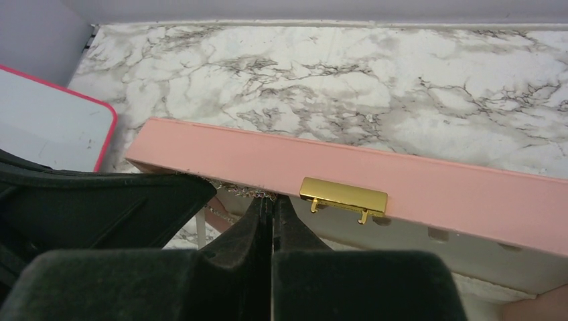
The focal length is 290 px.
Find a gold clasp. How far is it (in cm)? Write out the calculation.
Pixel: (343, 194)
Edge pixels: (299, 193), (385, 210)
Apparent span = √((385 − 299)² + (210 − 193)²) = 88 px
True span ≈ 3.5 cm
Distance = focal length × true span ÷ apparent span = 290 × 3.5 ÷ 88 = 11.5 cm
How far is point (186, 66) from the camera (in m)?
0.503
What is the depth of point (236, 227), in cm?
9.7
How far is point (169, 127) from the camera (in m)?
0.154
